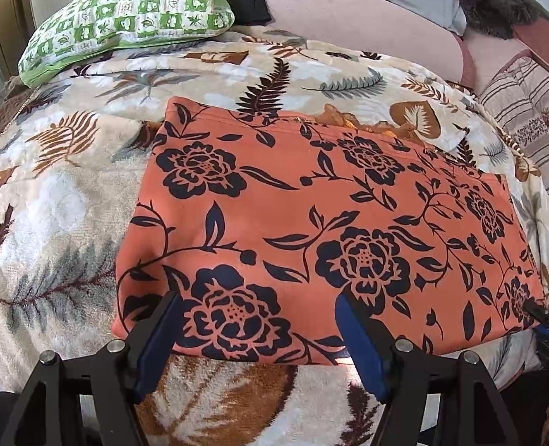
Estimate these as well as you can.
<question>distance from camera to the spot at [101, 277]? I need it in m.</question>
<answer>0.16m</answer>
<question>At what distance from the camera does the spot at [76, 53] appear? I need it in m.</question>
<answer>0.31m</answer>
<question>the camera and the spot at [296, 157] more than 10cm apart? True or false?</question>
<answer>true</answer>
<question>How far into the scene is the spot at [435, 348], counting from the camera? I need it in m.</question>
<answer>0.15m</answer>
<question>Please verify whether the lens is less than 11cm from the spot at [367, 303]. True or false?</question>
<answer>false</answer>
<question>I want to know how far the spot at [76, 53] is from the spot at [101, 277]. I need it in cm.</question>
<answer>50cm</answer>
